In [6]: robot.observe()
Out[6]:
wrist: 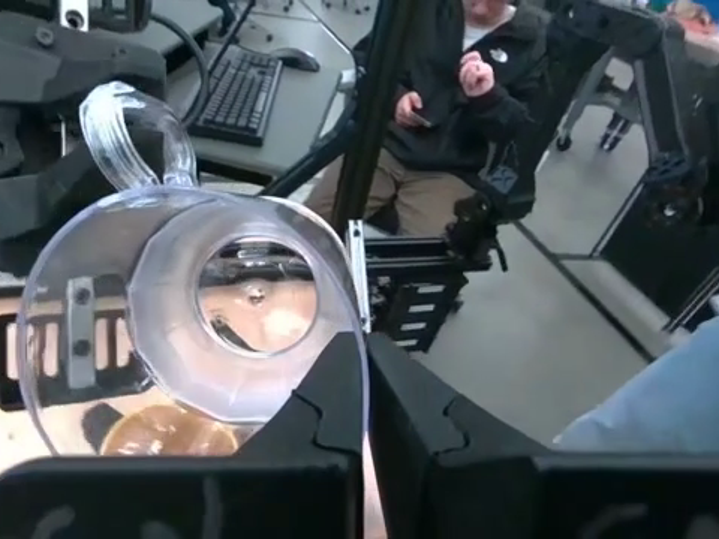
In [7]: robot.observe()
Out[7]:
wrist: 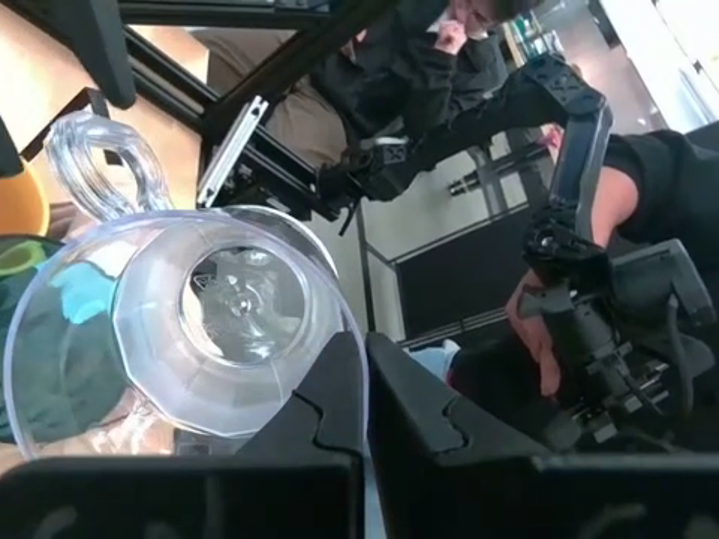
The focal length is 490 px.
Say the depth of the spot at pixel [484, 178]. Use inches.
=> 171.8 inches
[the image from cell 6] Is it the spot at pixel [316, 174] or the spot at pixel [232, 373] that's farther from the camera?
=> the spot at pixel [316, 174]
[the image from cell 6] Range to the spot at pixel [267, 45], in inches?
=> 51.2 inches
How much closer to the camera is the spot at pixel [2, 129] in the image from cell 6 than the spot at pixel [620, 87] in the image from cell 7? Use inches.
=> 170.1 inches
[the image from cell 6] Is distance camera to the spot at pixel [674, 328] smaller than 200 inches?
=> yes
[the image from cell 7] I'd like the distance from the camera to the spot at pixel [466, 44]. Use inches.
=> 60.4 inches
